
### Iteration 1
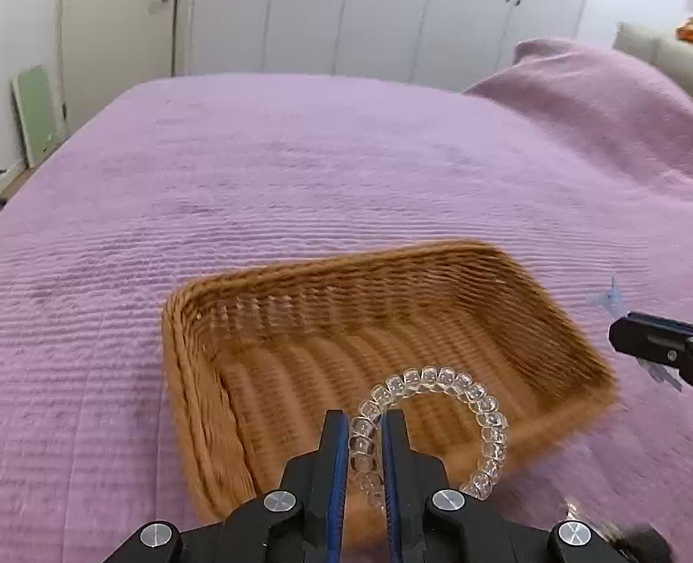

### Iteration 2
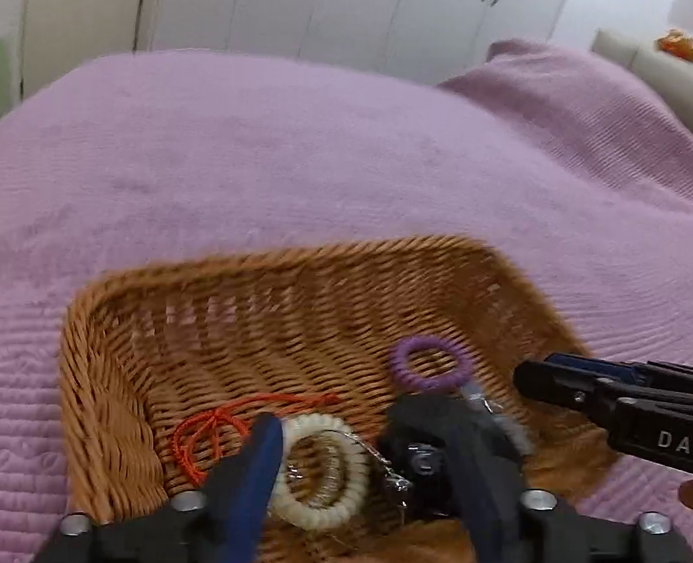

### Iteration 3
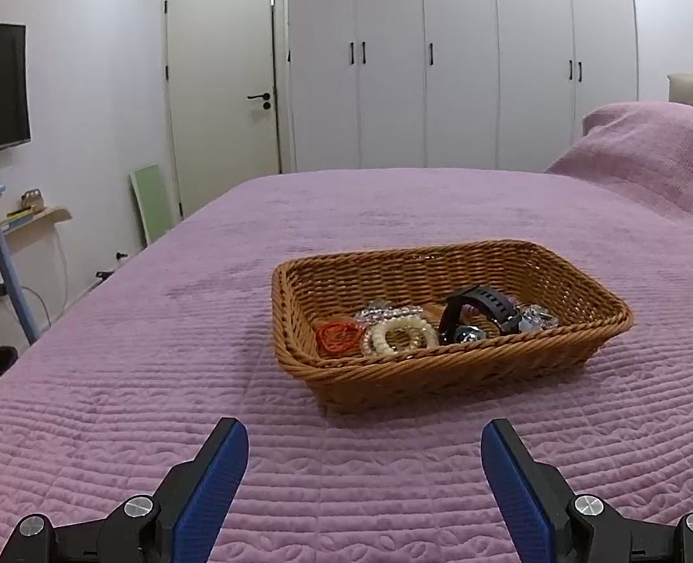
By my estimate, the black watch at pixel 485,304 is 272 mm from the camera.
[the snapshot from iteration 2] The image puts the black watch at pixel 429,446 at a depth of 155 mm.
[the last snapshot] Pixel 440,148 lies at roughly 2067 mm from the camera.
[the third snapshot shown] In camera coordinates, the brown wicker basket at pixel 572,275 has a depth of 350 mm.
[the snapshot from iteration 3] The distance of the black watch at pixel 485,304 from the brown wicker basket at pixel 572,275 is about 146 mm.
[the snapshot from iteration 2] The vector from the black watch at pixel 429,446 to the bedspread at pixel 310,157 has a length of 423 mm.
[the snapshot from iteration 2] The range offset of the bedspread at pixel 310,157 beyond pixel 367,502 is 334 mm.
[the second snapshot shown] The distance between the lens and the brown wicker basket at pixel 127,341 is 181 mm.
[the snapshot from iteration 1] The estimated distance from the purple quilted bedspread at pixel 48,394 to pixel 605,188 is 1052 mm.
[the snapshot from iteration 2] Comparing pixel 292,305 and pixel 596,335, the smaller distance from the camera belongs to pixel 292,305.
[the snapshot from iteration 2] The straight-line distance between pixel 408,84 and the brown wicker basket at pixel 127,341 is 1295 mm.
